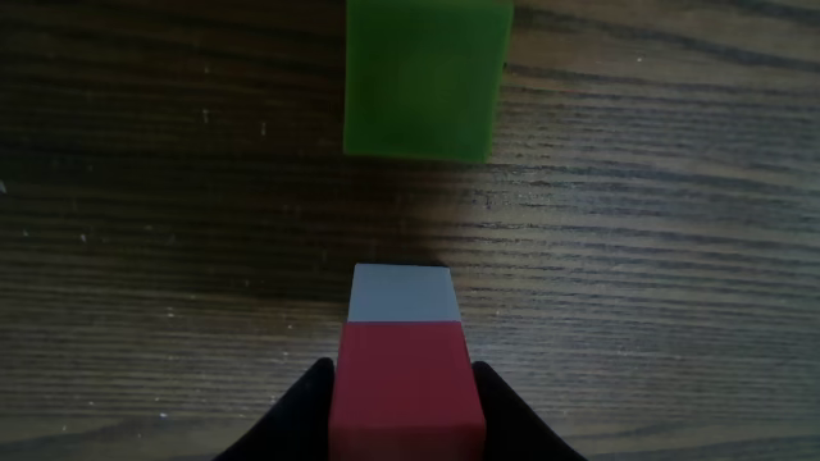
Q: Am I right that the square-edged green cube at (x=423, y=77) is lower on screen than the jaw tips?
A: No.
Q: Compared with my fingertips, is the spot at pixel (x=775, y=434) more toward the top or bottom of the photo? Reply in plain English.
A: The spot at pixel (x=775, y=434) is closer to the bottom edge than the fingertips.
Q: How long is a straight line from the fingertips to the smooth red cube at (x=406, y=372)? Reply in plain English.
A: The smooth red cube at (x=406, y=372) is located 0.9 inches from the end effector's fingertips.
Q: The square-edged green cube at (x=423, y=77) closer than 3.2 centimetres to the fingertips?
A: No
